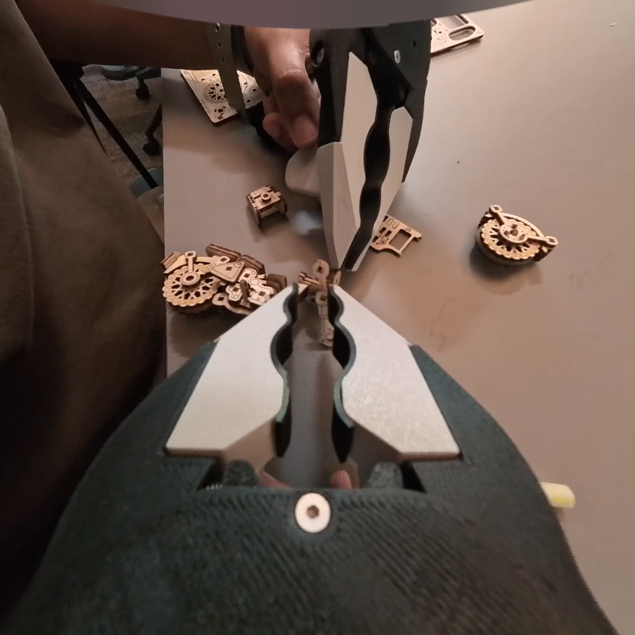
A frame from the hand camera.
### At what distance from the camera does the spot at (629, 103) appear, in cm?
~23.4 cm

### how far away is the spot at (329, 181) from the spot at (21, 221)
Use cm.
~14.6 cm

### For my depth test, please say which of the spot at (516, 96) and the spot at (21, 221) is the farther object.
The spot at (516, 96)

